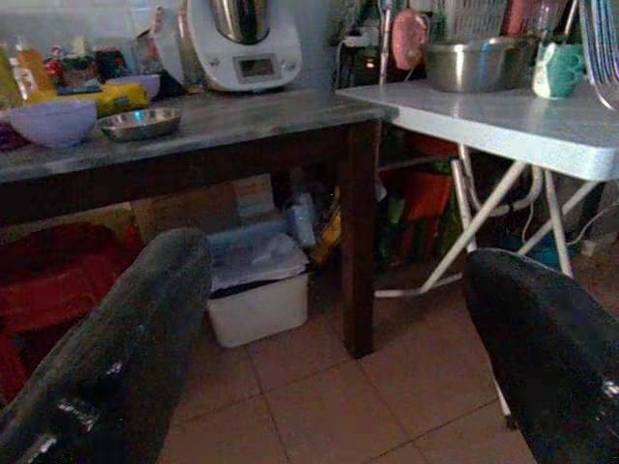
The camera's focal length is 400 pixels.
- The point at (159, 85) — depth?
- The z-distance from the camera to the point at (159, 85) is 103.4 centimetres.
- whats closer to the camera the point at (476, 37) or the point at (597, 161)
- Measured from the camera, the closer of the point at (476, 37) and the point at (597, 161) is the point at (597, 161).
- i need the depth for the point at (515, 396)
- The distance from the camera to the point at (515, 396) is 7.9 centimetres.
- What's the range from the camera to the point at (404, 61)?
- From the viewpoint of this photo, the point at (404, 61) is 102.0 centimetres away.
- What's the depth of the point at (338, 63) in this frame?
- In camera coordinates, the point at (338, 63) has a depth of 123.7 centimetres.
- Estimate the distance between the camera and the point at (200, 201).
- The point at (200, 201) appears at a camera distance of 115.1 centimetres.
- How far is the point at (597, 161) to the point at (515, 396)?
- Straight-line distance, the point at (597, 161) to the point at (515, 396): 53.0 centimetres.
